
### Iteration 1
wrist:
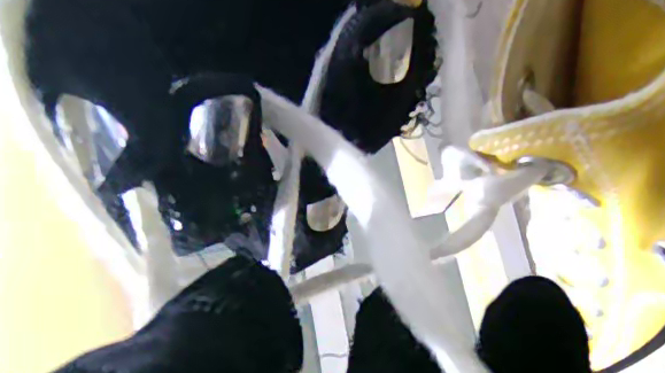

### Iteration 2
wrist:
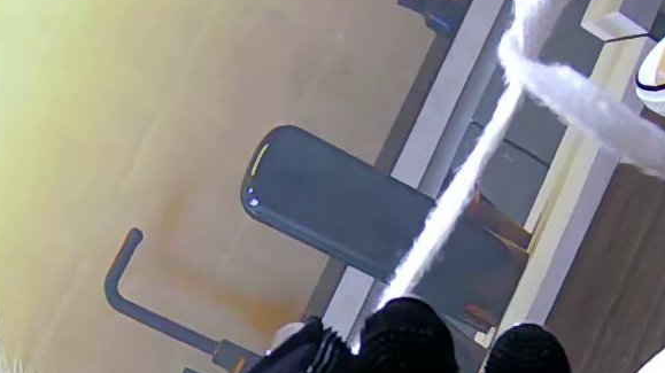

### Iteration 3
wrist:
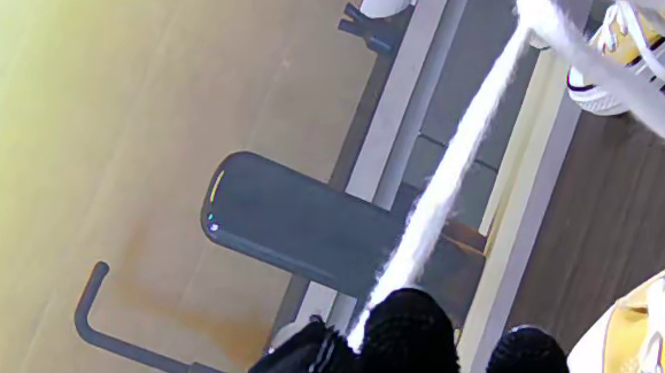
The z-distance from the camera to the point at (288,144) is 56.6 centimeters.
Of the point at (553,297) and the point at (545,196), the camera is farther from the point at (545,196).
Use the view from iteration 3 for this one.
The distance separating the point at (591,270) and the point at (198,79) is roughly 36.6 centimeters.
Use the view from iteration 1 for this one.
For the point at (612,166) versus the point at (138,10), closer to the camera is the point at (612,166).
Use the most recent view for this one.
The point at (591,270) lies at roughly 36.9 centimeters from the camera.
